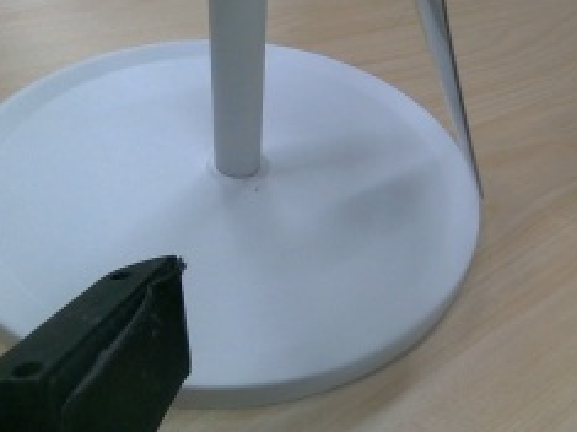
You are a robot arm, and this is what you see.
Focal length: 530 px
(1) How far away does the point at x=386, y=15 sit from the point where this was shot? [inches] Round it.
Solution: I'd estimate 15 inches.
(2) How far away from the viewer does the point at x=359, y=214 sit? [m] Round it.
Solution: The point at x=359, y=214 sits about 0.21 meters away.
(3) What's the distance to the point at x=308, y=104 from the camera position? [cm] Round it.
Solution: I'd estimate 27 centimeters.
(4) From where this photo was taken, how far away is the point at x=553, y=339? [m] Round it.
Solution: 0.19 meters.
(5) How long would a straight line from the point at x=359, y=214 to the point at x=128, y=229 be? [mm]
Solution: It's about 86 millimeters.
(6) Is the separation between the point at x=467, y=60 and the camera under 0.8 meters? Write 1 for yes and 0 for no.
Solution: 1
